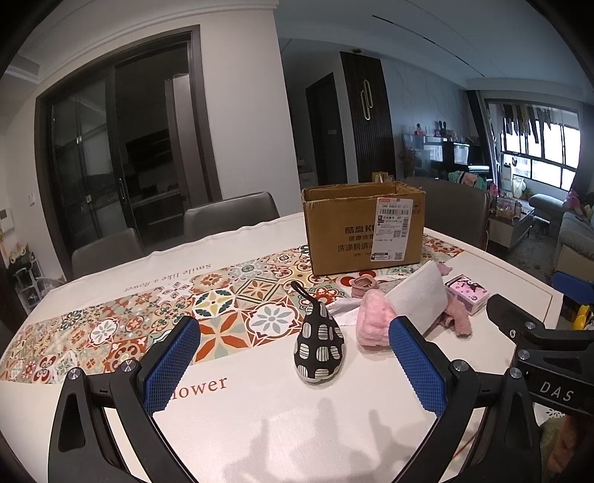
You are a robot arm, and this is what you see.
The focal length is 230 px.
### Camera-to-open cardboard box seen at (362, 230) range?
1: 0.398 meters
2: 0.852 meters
1: 0.398 meters

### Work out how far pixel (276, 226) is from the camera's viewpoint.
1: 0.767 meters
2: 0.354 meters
1: 0.767 meters

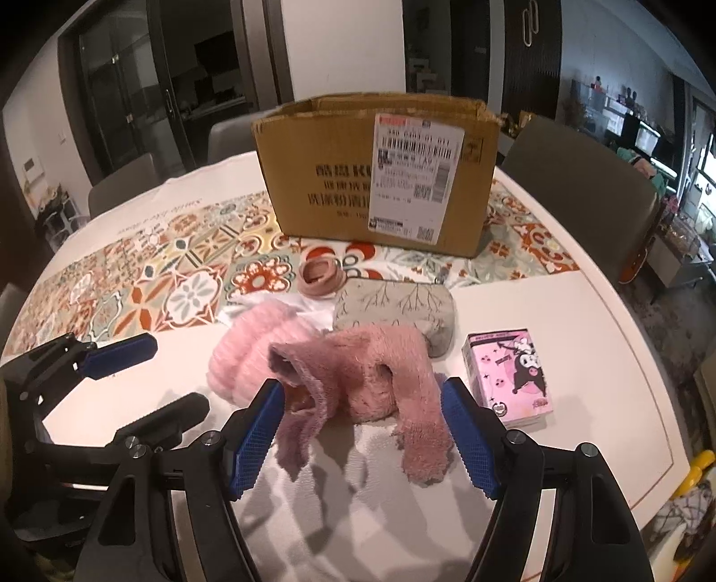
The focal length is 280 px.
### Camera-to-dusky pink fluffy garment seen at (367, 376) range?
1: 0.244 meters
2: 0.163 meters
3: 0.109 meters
2: 0.163 meters

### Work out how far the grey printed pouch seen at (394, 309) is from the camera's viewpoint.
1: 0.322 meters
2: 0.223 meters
2: 0.223 meters

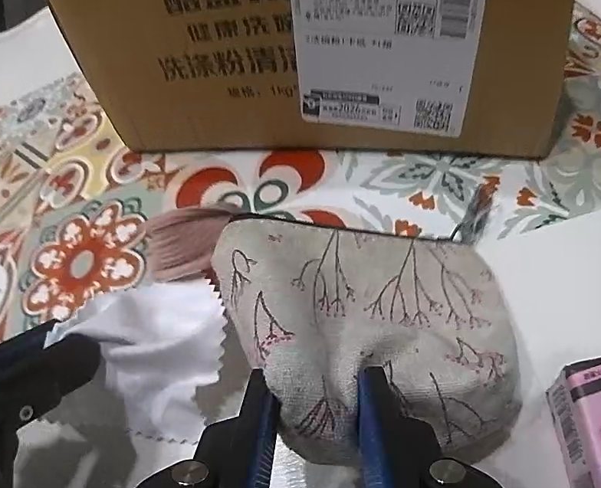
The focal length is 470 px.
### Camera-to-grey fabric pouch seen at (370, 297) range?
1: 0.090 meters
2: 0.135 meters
2: 0.135 meters

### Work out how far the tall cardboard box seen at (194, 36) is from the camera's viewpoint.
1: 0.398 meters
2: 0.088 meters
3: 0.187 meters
3: 0.187 meters

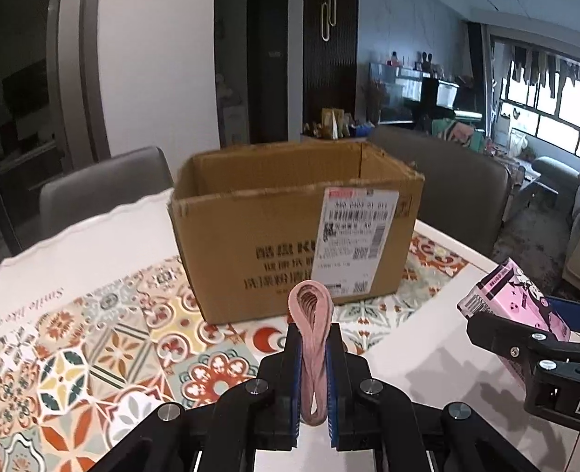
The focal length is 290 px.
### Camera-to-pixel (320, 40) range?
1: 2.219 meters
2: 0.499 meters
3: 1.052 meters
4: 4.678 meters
1: 2.219 meters

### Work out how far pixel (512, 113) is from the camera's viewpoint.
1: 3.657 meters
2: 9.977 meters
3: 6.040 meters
1: 3.657 meters

